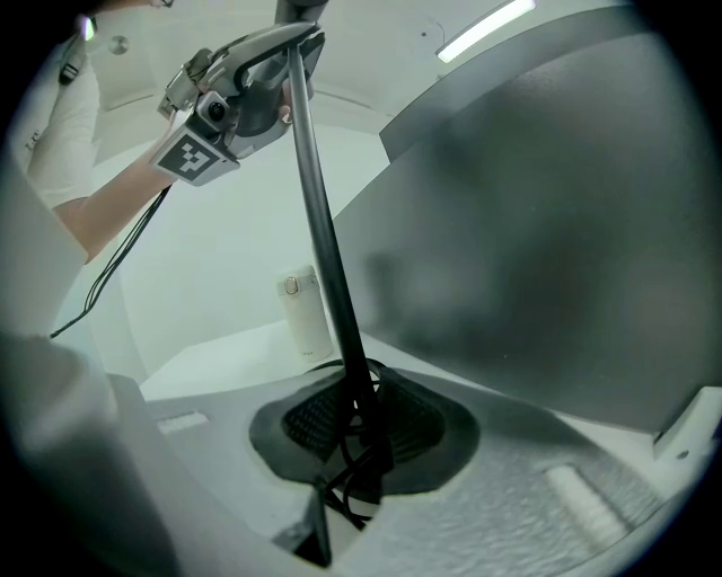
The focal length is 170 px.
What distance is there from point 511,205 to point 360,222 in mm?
195

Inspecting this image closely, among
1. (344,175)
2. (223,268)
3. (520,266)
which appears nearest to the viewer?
(520,266)

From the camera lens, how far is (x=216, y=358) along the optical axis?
14.42 inches

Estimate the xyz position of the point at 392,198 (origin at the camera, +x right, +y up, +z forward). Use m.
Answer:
(0.033, 0.097, 0.177)

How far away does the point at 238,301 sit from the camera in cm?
86.9

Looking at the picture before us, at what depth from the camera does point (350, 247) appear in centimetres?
30.1

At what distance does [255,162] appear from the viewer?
2.561ft

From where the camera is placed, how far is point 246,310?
88.7cm

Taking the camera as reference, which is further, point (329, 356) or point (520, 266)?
point (329, 356)

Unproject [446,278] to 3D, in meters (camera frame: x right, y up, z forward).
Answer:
(0.081, 0.006, 0.154)

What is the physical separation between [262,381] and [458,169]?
1.268ft

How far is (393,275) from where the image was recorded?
8.82 inches

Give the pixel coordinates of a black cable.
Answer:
(348,472)

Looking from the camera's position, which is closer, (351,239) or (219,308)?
(351,239)

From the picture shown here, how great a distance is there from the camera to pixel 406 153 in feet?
0.451

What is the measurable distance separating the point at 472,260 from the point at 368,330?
277 millimetres

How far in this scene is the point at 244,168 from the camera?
765 millimetres

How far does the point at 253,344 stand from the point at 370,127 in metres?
1.763
